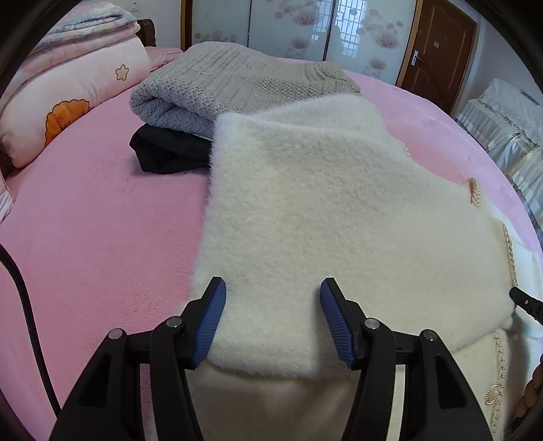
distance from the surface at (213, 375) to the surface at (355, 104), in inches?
About 8.9 inches, straight-line.

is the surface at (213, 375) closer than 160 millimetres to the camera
Yes

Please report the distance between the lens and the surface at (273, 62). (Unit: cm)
22.7 centimetres from the camera.

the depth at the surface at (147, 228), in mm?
It's about 150 millimetres away.

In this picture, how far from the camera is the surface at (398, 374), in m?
It's 0.086 metres away.

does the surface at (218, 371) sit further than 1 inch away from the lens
Yes

